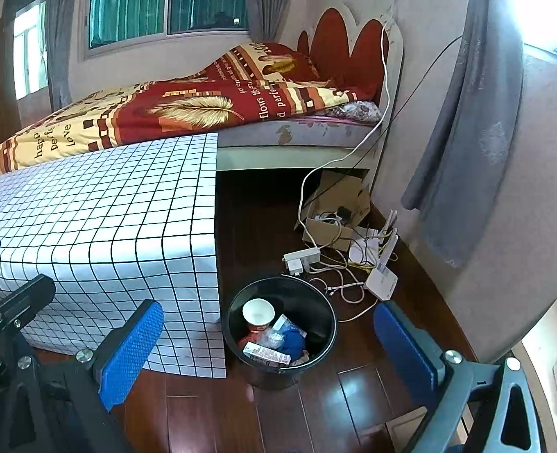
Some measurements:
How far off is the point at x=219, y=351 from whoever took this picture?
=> 0.562 m
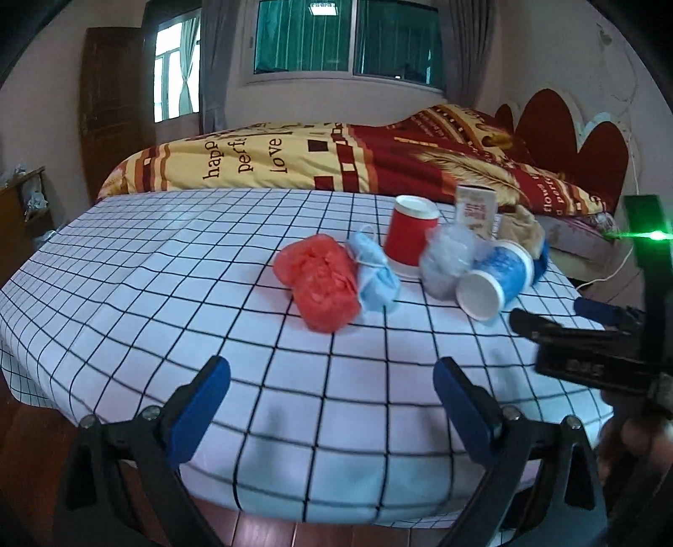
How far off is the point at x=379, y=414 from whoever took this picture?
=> 0.158 m
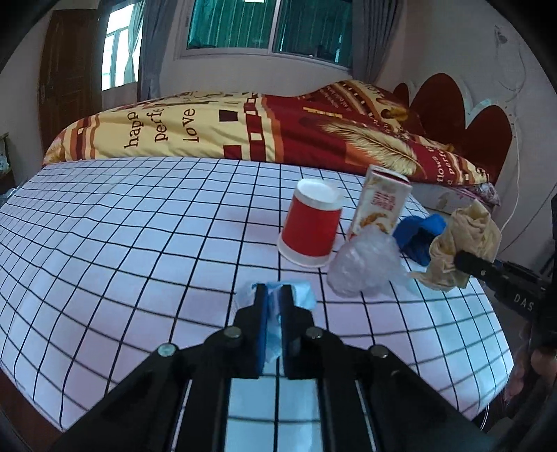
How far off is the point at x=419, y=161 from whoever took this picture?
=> 0.500 m
